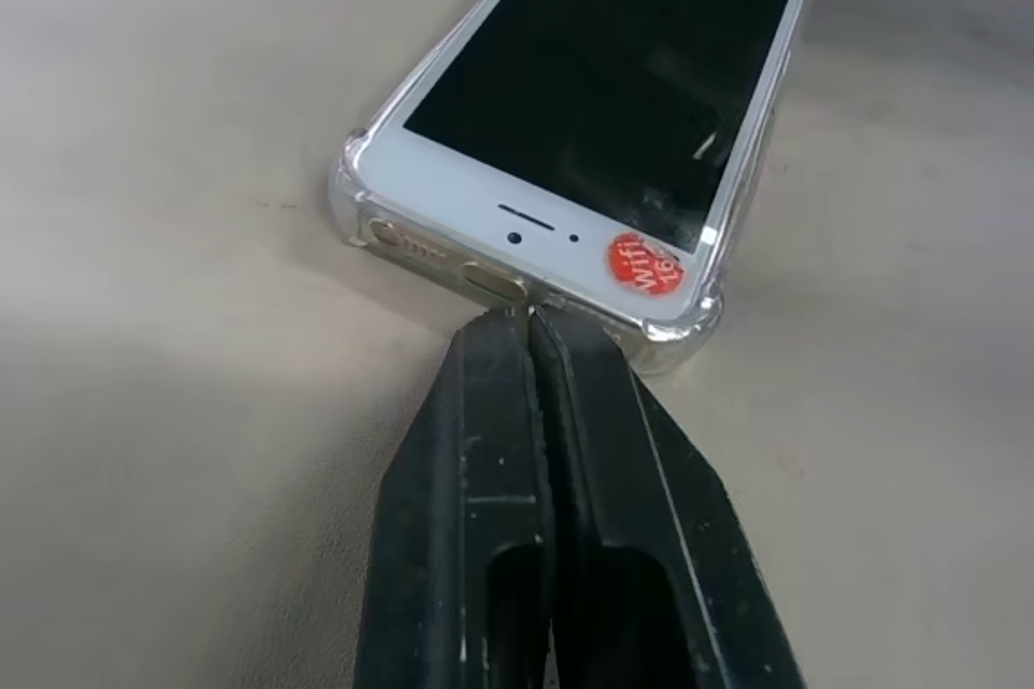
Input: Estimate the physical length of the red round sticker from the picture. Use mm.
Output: 12
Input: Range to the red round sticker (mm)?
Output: 109
